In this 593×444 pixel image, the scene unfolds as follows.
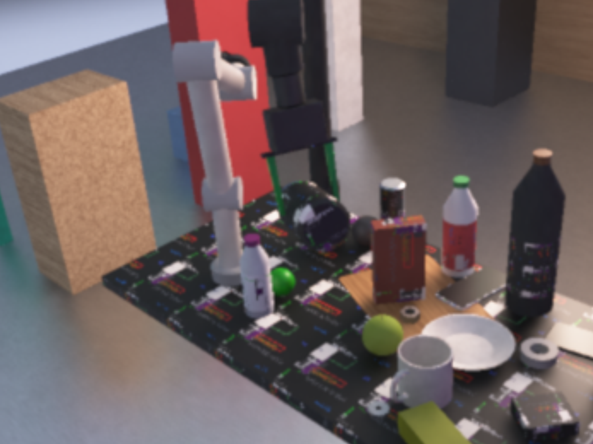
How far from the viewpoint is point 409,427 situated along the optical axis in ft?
4.020

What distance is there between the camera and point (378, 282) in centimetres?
155.4

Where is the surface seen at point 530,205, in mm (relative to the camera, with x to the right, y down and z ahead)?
(400, -27, 1409)

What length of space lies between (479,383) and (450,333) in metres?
0.135

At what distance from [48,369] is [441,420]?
5.561 feet

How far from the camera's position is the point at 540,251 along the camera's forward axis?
1.445 m

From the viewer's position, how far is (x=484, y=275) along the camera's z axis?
1.629 meters

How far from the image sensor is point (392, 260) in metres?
1.534

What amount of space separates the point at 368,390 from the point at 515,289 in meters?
0.353

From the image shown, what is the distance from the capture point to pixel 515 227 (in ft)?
4.768

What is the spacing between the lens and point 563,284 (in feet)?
9.208

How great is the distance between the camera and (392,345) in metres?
1.407

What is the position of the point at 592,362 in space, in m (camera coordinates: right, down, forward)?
(0.500, 0.240, 1.389)
